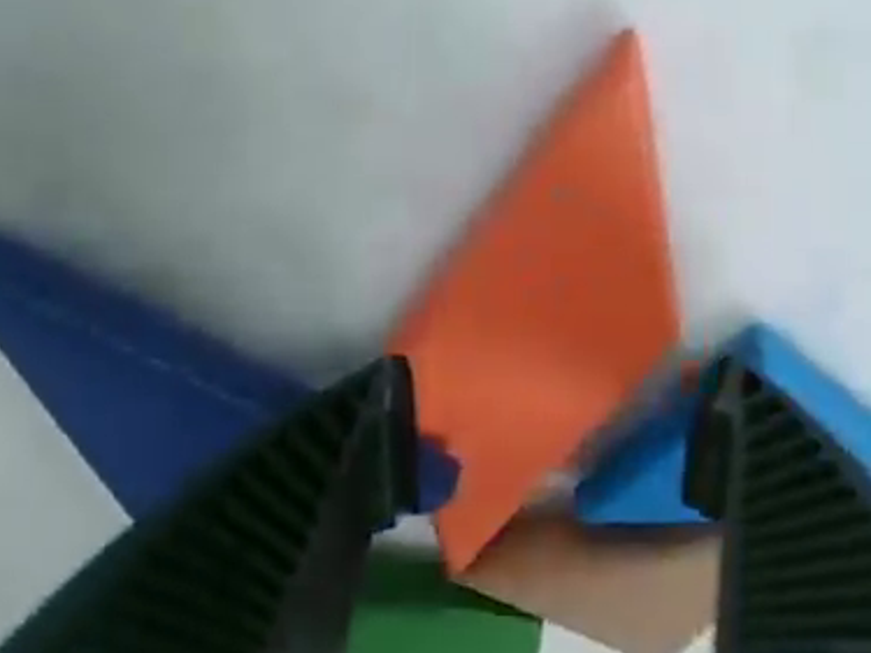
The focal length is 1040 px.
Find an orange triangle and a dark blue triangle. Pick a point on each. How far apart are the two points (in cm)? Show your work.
Orange triangle: at (544, 319), depth ≈ 12.1 cm
Dark blue triangle: at (152, 398), depth ≈ 12.3 cm
Gap across the image ≈ 4.7 cm
Depth gap = 12.3 − 12.1 = 0.2 cm
Straight-line distance = √(gap across the image² + depth gap²) = √(4.7² + 0.2²) = 4.7 cm
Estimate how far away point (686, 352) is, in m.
0.129
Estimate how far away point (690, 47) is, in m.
0.110
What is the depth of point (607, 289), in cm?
11.8
